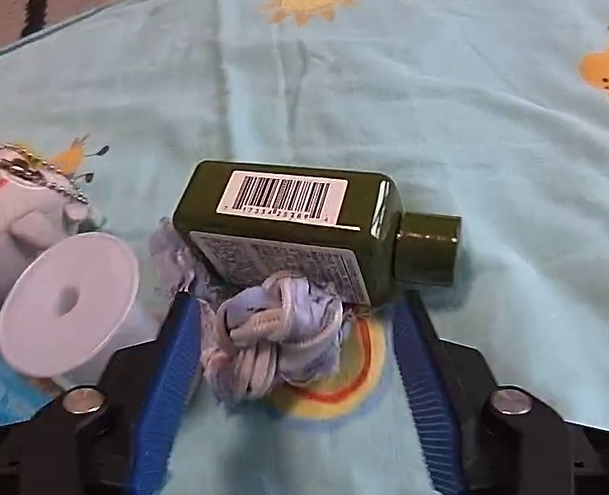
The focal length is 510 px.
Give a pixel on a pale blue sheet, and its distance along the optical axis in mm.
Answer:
(540,101), 187 mm

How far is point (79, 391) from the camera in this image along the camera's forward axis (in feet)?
0.26

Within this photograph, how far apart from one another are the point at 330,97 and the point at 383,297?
103 mm

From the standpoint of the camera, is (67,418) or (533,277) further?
(533,277)

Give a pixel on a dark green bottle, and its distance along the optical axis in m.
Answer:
(300, 229), 0.131 m

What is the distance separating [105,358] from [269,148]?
0.375 feet

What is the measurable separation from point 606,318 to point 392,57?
15.2 centimetres

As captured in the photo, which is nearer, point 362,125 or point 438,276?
point 438,276

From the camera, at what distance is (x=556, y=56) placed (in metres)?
0.20

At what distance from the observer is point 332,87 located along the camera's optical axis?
8.50 inches

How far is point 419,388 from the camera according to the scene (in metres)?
0.10

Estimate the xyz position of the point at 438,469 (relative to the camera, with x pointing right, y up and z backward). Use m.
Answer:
(0.022, -0.037, -0.076)

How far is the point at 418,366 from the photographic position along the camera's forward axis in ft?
0.32

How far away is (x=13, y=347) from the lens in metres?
0.12

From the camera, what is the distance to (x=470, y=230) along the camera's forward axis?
6.25 inches

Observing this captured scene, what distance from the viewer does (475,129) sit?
185 millimetres

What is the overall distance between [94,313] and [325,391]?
0.220 ft

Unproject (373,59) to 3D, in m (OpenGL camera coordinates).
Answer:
(0.033, 0.087, -0.223)

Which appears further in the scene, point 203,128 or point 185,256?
point 203,128

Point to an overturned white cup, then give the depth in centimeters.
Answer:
(70,303), 13.1 centimeters
